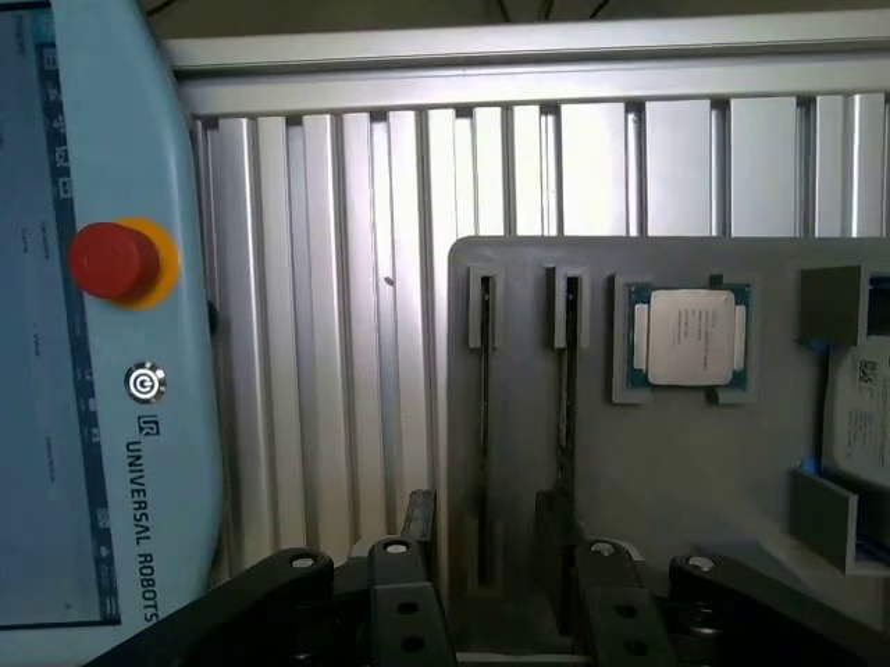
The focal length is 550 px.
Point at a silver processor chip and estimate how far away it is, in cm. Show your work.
Pixel: (690, 343)
Edges: (691, 289), (691, 385)
Apparent span = 385 - 289 = 96 px
Real span ~ 4.2 cm
Distance = focal length * real span / apparent span = 550 * 4.2 / 96 = 24.1 cm
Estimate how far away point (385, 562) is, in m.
0.099
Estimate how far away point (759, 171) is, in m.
0.256
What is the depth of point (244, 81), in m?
0.261
